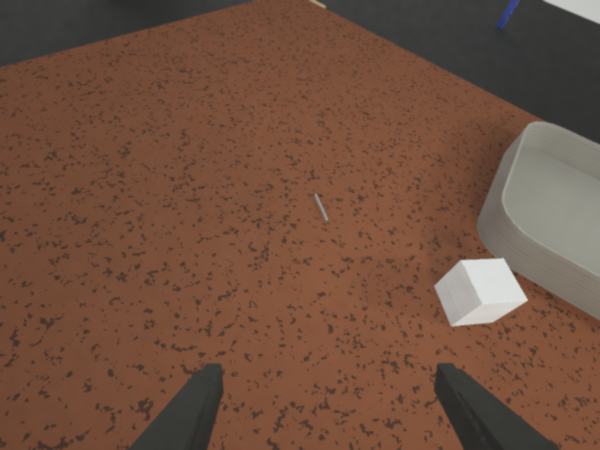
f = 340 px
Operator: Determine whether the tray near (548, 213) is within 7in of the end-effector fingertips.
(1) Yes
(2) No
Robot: 2
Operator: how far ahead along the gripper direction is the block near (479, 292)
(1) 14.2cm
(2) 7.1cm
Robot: 1
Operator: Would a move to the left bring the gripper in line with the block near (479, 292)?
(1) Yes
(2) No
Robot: 2
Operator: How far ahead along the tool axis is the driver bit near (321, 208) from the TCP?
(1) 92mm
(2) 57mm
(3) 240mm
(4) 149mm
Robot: 3
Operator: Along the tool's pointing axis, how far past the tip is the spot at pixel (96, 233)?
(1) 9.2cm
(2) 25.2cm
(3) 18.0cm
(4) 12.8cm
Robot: 3
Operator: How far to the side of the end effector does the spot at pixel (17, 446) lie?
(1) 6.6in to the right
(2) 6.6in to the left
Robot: 2
